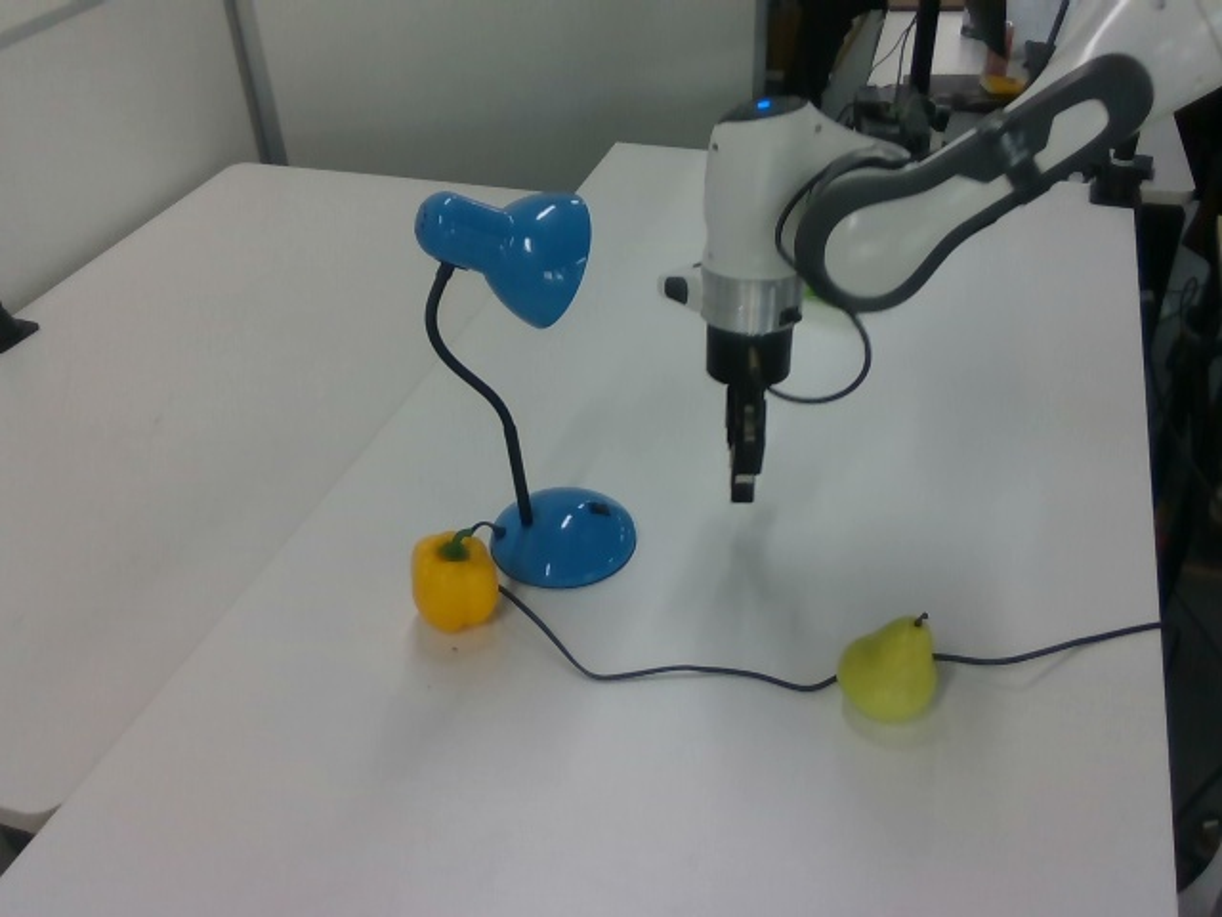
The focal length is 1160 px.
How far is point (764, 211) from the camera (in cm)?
90.7
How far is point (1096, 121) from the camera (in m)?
0.783
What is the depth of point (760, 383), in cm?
99.1
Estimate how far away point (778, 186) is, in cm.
89.8
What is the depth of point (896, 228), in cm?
81.4
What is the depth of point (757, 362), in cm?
98.1
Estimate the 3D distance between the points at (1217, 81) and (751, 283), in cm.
35.5
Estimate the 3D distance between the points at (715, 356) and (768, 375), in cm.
4.8
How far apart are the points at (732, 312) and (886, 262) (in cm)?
16.5
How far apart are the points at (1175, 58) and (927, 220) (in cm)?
19.2
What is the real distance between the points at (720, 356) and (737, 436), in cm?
7.0
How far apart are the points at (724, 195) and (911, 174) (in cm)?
15.7
